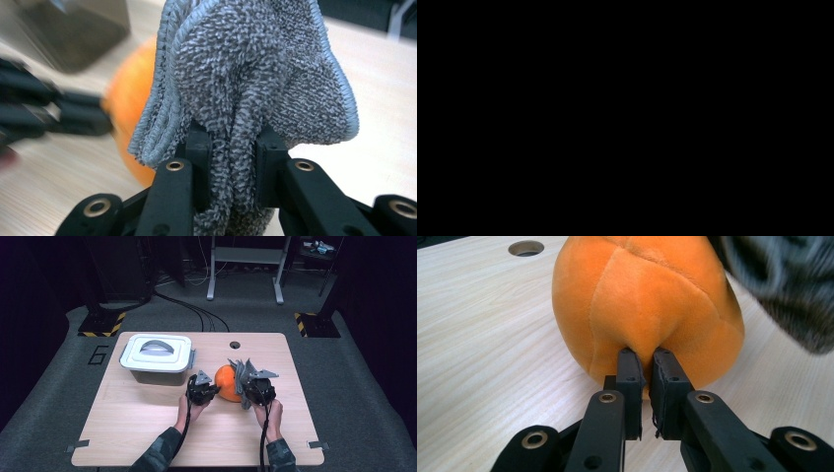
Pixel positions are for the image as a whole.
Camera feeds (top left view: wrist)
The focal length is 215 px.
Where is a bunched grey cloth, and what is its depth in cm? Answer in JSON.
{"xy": [256, 69], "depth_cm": 7.9}
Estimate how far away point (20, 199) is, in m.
0.194
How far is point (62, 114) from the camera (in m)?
0.134
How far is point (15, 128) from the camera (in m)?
0.117
